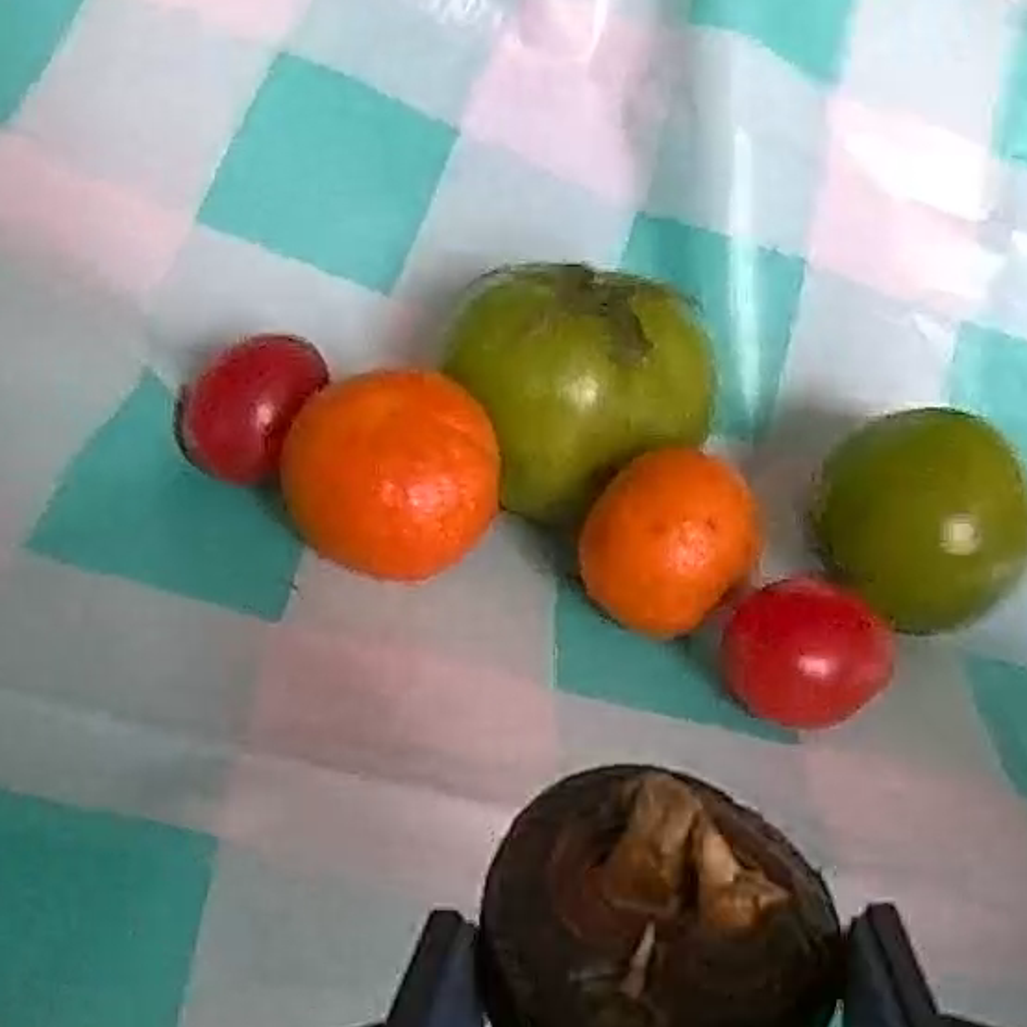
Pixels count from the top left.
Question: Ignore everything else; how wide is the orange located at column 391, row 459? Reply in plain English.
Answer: The estimated width of the orange located at column 391, row 459 is 4.4 centimeters.

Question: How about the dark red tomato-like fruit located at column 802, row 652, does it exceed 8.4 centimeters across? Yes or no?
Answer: No

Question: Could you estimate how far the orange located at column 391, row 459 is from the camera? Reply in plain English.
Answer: The distance from the camera to the orange located at column 391, row 459 is 21.5 centimeters.

